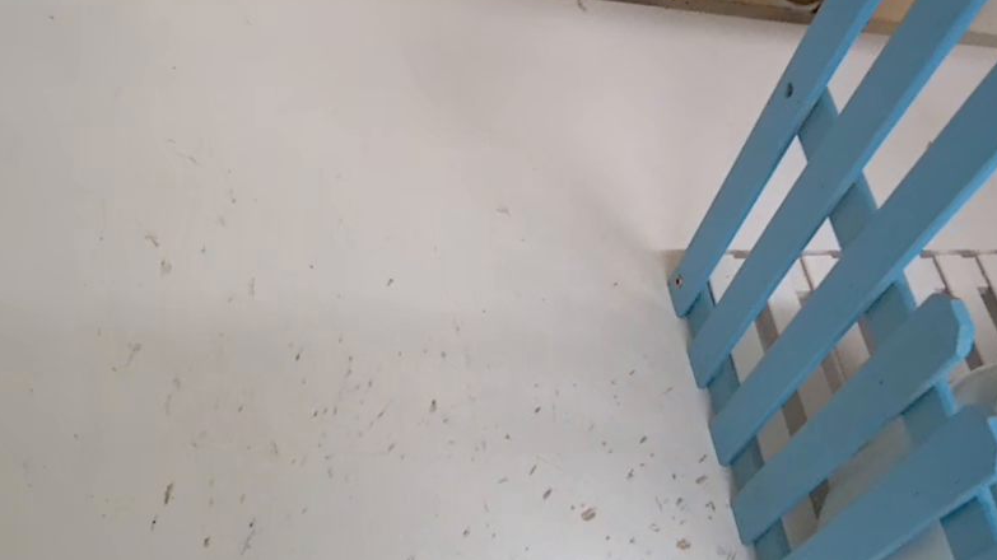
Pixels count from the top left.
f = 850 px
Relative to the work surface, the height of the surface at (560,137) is 0 centimetres.
